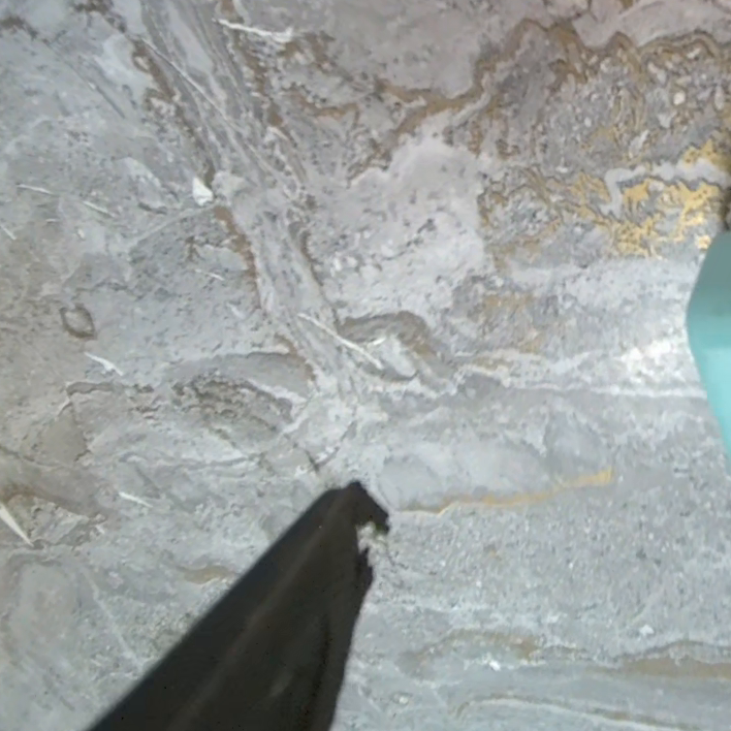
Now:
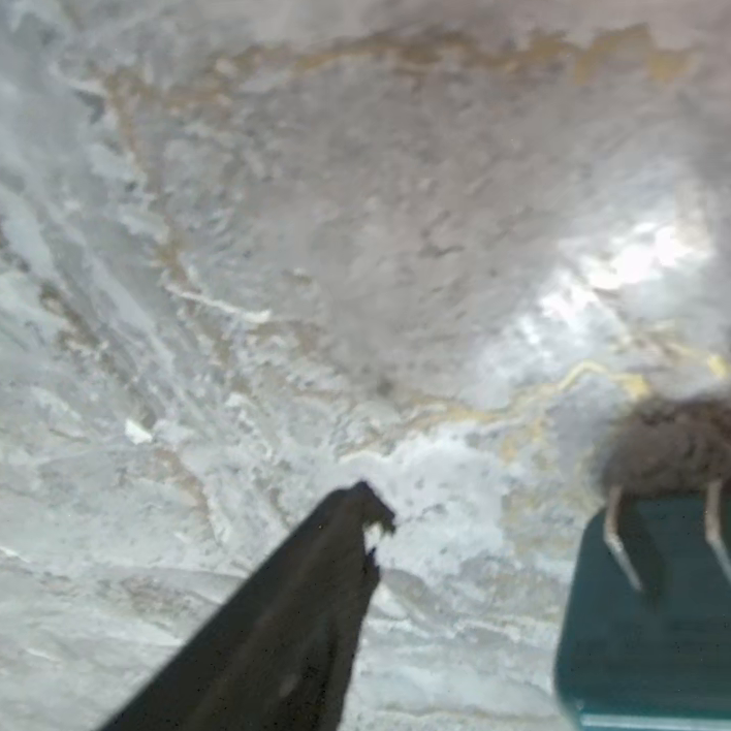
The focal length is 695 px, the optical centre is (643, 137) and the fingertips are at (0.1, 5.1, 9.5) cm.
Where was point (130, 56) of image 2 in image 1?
out of view
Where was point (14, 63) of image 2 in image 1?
out of view
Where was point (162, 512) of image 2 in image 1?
[221, 284]
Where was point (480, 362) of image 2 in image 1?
[446, 43]
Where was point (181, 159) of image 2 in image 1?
out of view
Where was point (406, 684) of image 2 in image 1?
[422, 468]
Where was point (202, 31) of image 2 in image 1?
out of view
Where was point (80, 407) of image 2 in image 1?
[160, 172]
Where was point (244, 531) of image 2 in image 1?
[283, 292]
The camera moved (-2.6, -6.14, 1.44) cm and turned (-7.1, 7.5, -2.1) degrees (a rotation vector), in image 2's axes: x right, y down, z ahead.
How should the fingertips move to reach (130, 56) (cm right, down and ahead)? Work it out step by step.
In image 1: out of view, so can't triangulate
Estimated depth: about 8.5 cm
Right of the camera = (x - centre x) * depth / focal length = (130 - 643) * 8.5 / 695 = -6.3 cm
Down from the camera = (y - centre y) * depth / focal length = (56 - 137) * 8.5 / 695 = -1.0 cm
From the fingertips = (right, down, depth) - fingertips = (-6.3, -1.0, 8.5) - (0.1, 5.1, 9.5) = (-6.4, -6.1, -1.0) cm
Would closing now pinch that exact spot? no
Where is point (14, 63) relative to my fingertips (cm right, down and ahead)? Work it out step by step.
In image 1: out of view, so can't triangulate
Estimated depth: about 9.0 cm
Right of the camera = (x - centre x) * depth / focal length = (14 - 643) * 9.0 / 695 = -8.1 cm
Down from the camera = (y - centre y) * depth / focal length = (63 - 137) * 9.0 / 695 = -1.0 cm
From the fingertips = (right, down, depth) - fingertips = (-8.1, -1.0, 9.0) - (0.1, 5.1, 9.5) = (-8.2, -6.1, -0.5) cm
Would closing now pinch that exact spot? no
